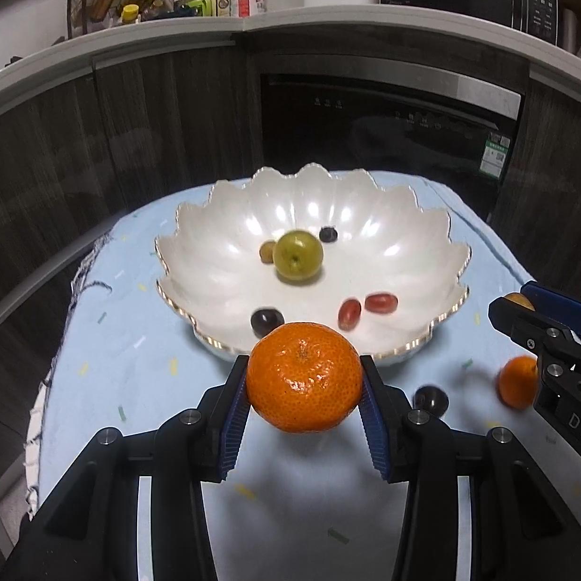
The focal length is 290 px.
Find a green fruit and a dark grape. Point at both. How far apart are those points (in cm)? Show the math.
Green fruit: at (298, 255), depth ≈ 26.0 cm
Dark grape: at (267, 320), depth ≈ 22.3 cm
Offset in the image plane ≈ 6.0 cm
Depth offset = 26.0 − 22.3 = 3.7 cm
Straight-line distance = √(offset in the image plane² + depth offset²) = √(6.0² + 3.7²) = 7.0 cm
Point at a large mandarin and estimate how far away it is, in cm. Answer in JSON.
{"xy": [304, 377], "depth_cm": 9.1}
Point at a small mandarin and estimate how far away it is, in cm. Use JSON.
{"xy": [517, 382], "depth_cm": 17.3}
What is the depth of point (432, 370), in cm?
21.9
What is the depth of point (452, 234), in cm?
35.3
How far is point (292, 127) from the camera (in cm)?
62.3
